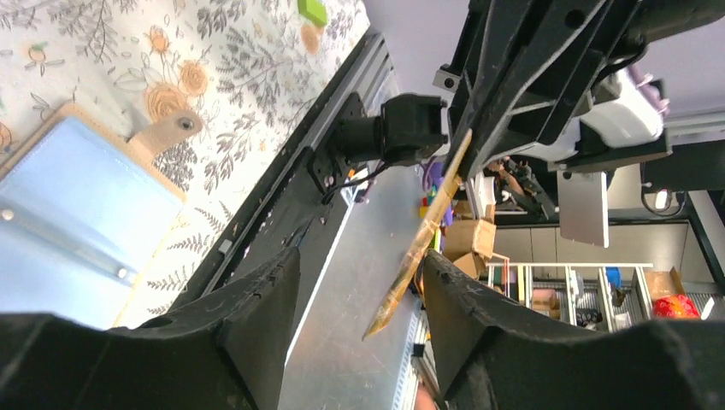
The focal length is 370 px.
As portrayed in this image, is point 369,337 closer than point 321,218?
No

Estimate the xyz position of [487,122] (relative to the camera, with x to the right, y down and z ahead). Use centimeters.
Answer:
(5.0, -3.5, 14.7)

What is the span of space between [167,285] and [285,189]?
17.4cm

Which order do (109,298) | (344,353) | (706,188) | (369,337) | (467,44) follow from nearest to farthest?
(467,44), (109,298), (344,353), (369,337), (706,188)

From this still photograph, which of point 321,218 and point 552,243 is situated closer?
point 321,218

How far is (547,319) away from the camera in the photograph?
7.8cm

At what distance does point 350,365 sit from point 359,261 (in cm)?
15.2

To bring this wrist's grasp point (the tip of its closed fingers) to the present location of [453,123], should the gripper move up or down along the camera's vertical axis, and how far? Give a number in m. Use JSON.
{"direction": "up", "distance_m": 0.066}

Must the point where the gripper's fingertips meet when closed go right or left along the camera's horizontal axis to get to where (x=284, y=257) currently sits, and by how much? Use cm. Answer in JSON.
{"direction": "left", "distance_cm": 2.6}

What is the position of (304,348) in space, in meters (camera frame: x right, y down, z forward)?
(-0.071, 0.167, 0.437)

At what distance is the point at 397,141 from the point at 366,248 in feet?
0.687

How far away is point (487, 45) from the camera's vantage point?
0.511 ft

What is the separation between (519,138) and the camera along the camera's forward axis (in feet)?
0.635

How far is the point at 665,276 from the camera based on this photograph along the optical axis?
3597 mm

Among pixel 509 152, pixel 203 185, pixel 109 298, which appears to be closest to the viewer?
pixel 509 152

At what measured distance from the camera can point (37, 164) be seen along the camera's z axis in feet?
0.687

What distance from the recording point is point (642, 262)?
378.3 centimetres

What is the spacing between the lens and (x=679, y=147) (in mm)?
802

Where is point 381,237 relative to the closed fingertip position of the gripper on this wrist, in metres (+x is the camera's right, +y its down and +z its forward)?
(0.034, 0.032, 0.516)

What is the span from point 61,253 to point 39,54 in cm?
12.2

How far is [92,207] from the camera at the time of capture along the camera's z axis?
0.768 ft

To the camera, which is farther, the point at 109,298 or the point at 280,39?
the point at 280,39

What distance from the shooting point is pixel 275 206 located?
0.408m

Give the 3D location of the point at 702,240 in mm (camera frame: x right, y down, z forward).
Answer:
(3489, 326, 3754)

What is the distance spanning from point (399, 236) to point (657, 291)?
3.979 meters

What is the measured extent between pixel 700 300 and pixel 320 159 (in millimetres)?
4406

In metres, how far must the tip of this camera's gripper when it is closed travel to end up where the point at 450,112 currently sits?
0.106
